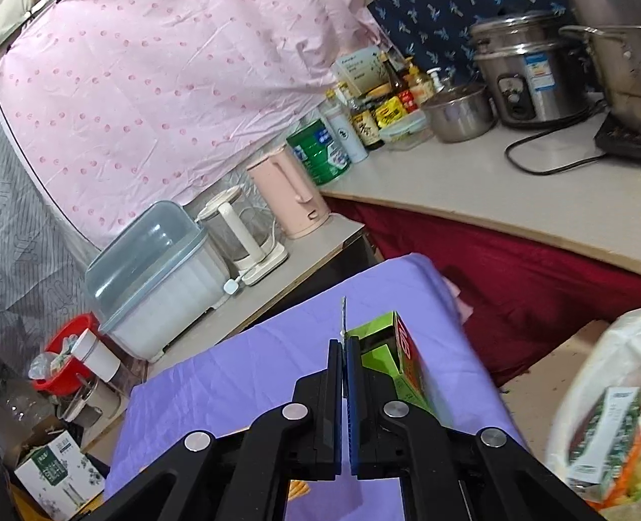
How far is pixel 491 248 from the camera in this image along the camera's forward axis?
52.0cm

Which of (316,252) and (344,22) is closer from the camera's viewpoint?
(316,252)

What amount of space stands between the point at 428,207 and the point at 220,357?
455 mm

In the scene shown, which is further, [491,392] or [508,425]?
[491,392]

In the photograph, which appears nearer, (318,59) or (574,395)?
(574,395)

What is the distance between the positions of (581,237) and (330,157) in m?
0.757

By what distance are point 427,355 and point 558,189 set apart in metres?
0.310

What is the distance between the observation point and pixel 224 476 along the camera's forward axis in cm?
6.1

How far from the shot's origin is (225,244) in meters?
0.813

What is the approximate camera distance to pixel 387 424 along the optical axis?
7.2 centimetres

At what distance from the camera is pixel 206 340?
0.692 m

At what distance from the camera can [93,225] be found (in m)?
0.758

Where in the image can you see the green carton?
(391, 362)

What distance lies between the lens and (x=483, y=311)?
0.702 metres

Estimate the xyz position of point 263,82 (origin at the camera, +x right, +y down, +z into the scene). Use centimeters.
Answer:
(-18.9, -56.4, 86.7)

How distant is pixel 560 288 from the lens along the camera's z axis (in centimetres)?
42.3

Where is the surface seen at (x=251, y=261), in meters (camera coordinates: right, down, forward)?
(-0.179, 0.001, 0.800)

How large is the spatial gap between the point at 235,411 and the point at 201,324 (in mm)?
416
